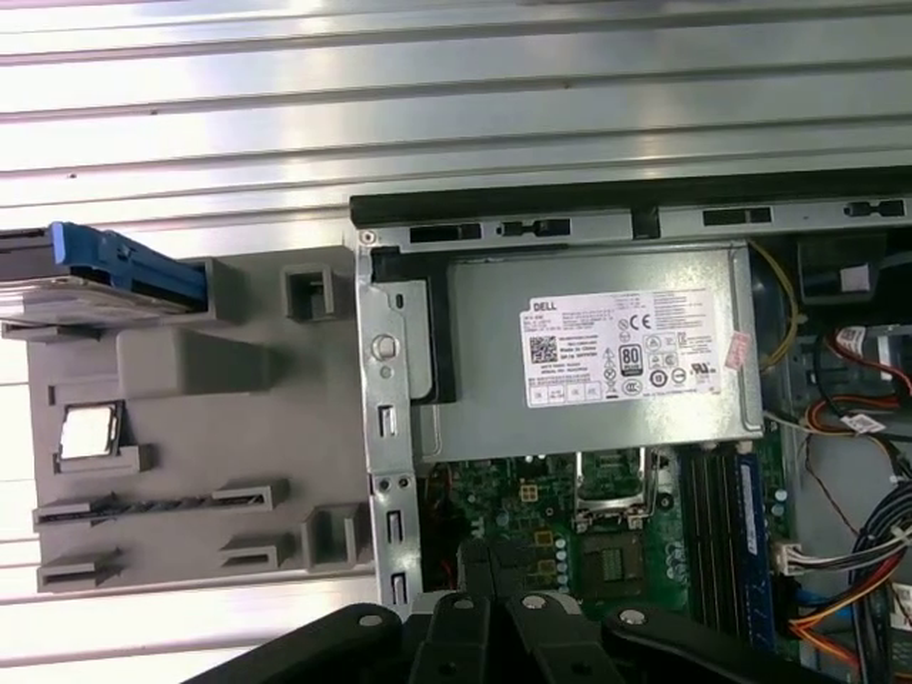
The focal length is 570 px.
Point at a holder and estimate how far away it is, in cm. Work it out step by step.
Location: (185, 355)
Opposite edges: (191, 331), (195, 395)
Apparent size = sqrt((195 - 191)^2 + (395 - 331)^2) = 64 px
True size: about 2.7 cm
Depth = focal length * true size / apparent size = 570 * 2.7 / 64 = 24.0 cm
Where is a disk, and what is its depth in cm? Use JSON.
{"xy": [100, 264], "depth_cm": 22.8}
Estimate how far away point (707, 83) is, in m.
0.391
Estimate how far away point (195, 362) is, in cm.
24.3
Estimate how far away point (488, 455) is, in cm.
21.9
